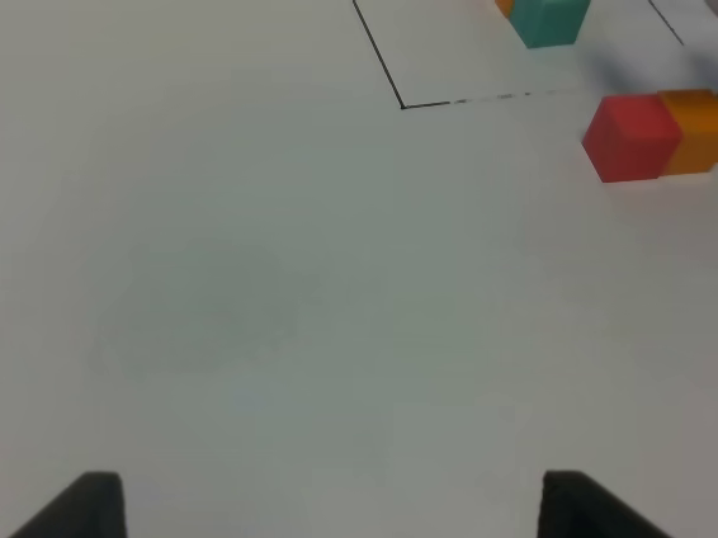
Does the TCP fall short of the red block at pixel <632, 138> after 6.7 inches along its heading? Return JSON. Answer: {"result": true}
how far left-right is the red block at pixel <632, 138> relative to the hand
In inches, please. Return JSON. Use signs: + is right. Answer: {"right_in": 7.4}
